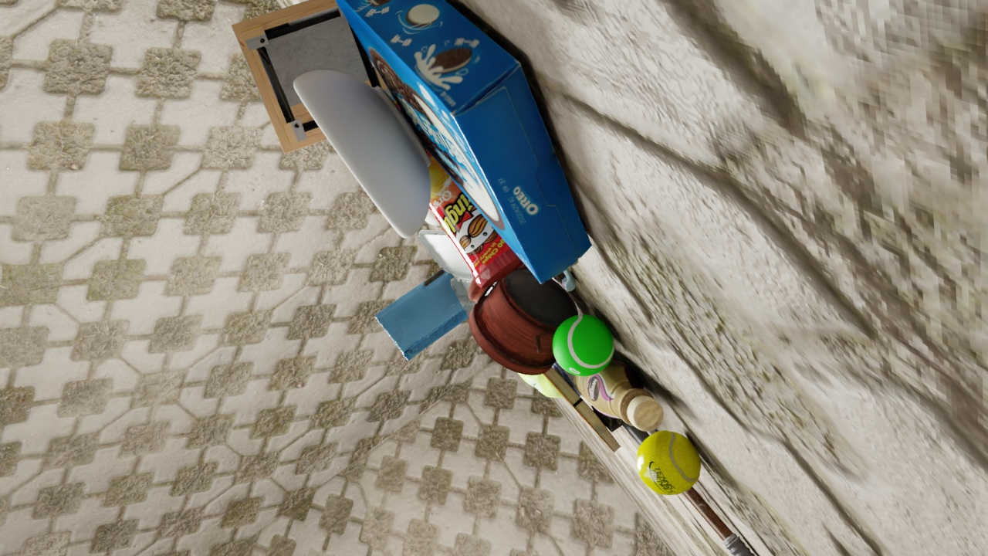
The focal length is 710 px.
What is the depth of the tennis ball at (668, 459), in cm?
74.6
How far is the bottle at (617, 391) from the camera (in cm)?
76.3
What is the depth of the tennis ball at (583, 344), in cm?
75.0
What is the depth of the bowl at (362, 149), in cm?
66.6
